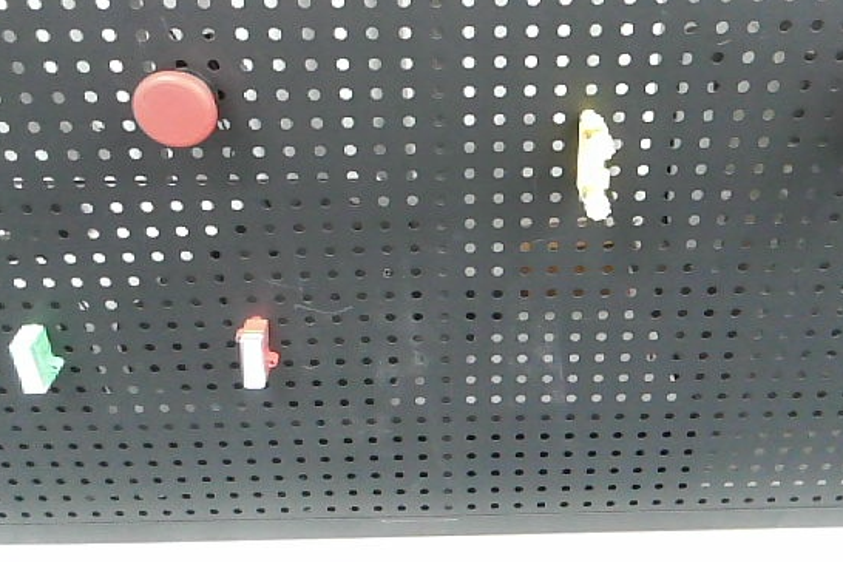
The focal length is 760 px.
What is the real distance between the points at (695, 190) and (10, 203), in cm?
37.1
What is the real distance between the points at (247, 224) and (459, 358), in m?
0.15
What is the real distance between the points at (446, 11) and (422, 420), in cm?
26.1
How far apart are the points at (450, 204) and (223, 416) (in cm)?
20.8
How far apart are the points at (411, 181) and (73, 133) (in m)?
0.18
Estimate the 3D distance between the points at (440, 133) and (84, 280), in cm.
22.1
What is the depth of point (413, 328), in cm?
45.6
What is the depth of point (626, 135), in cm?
40.3
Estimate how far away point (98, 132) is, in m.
0.39
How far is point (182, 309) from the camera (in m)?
0.44
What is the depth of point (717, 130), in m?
0.41
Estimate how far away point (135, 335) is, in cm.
45.0
